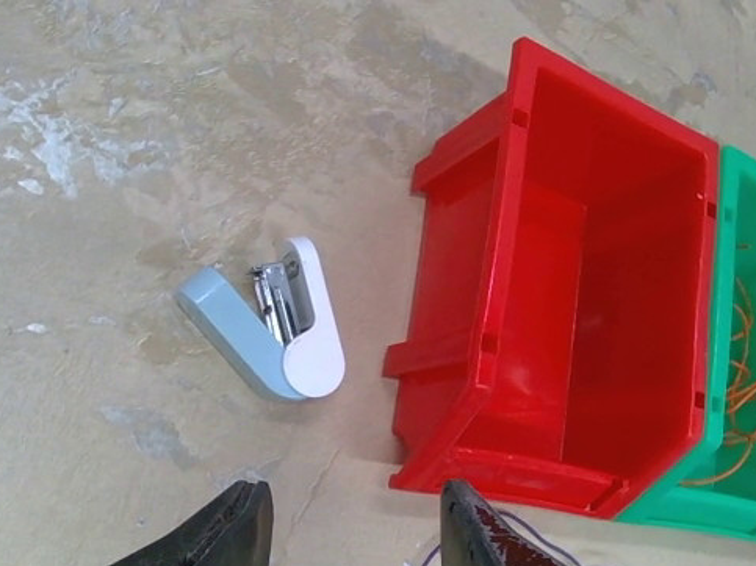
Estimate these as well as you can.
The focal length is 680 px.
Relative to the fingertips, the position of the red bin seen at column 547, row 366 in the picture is higher.
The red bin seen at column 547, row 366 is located 8.9 in from the end effector's fingertips.
